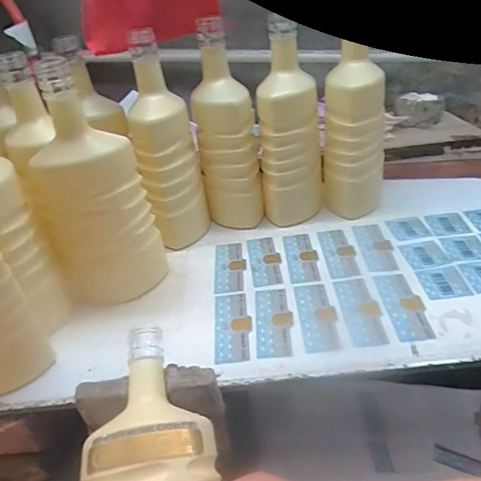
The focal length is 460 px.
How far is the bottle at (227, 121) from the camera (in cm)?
57.1
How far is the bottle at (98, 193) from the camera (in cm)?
47.6
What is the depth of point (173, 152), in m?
0.515
